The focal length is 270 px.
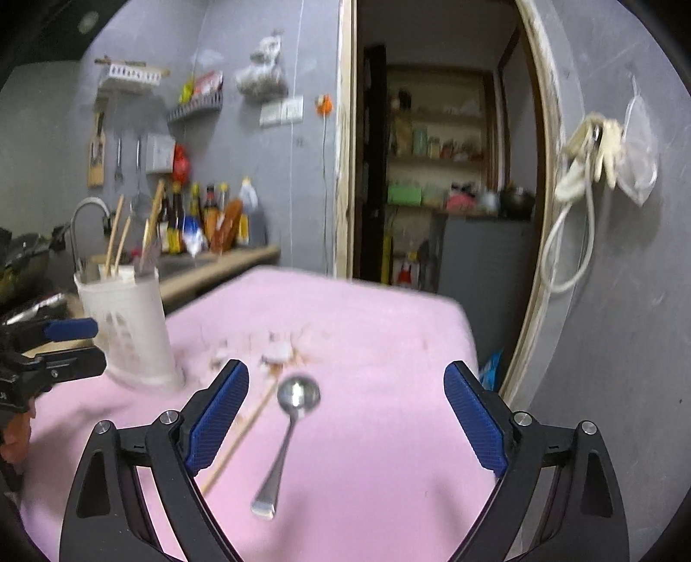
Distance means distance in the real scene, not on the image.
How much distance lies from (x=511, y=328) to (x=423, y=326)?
1.04 m

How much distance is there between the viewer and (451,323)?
1.342 feet

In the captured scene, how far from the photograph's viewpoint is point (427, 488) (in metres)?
0.15

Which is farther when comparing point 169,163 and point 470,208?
point 470,208

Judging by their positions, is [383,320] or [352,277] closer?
[383,320]

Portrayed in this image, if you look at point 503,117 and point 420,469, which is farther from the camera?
point 503,117

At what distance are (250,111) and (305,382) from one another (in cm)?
98.8

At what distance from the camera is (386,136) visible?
1448 millimetres

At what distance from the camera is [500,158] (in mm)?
1512

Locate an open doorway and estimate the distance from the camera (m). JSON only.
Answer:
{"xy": [440, 173], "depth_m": 1.838}

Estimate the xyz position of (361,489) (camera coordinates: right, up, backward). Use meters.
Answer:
(0.014, -0.146, -0.153)

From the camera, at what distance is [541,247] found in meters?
0.70

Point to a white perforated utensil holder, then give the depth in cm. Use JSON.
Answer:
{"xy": [129, 328], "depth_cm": 19.8}

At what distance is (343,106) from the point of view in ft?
2.38

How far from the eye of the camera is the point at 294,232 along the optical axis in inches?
35.81

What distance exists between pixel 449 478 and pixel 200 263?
815mm

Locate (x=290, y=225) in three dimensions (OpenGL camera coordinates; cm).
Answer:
(-18.2, 22.1, -90.6)

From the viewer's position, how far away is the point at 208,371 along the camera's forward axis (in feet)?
0.90

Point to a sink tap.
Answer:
(92, 201)

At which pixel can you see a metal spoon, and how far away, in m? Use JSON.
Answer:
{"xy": [298, 395], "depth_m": 0.242}

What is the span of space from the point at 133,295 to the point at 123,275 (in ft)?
0.07
